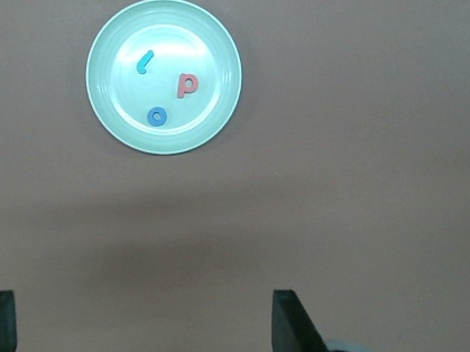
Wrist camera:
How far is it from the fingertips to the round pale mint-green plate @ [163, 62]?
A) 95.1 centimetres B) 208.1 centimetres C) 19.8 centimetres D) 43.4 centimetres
D)
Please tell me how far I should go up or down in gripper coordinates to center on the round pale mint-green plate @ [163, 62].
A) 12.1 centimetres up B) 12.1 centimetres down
A)
